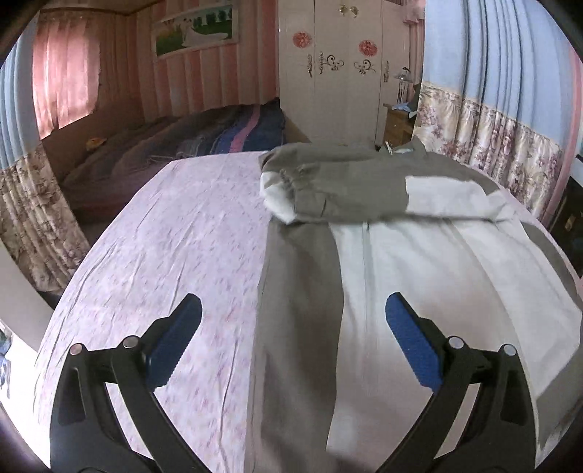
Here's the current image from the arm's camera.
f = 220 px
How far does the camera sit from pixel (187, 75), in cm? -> 237.7 cm
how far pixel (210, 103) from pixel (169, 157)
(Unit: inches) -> 80.5 in
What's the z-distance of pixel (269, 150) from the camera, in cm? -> 128.7 cm
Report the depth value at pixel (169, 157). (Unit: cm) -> 126.4 cm
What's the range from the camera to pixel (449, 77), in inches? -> 16.3 in
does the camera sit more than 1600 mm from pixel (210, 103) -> yes
